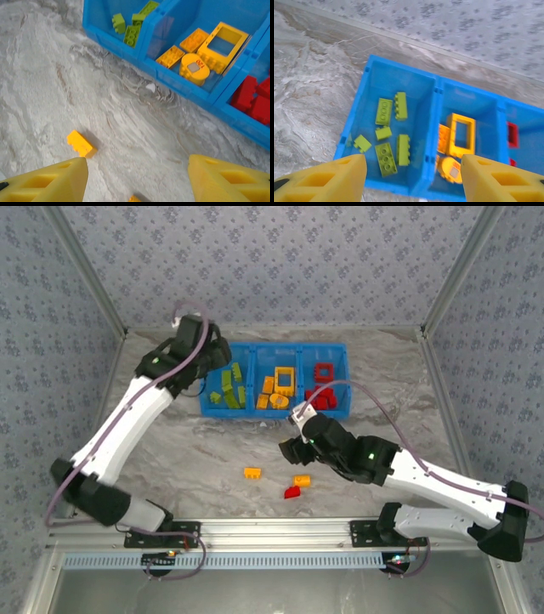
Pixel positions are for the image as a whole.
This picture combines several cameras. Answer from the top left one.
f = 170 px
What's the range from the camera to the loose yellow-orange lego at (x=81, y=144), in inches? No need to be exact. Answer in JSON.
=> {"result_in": 11}
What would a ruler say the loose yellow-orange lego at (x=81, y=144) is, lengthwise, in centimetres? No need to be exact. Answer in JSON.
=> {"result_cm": 5}
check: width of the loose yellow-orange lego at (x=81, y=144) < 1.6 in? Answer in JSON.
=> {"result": true}
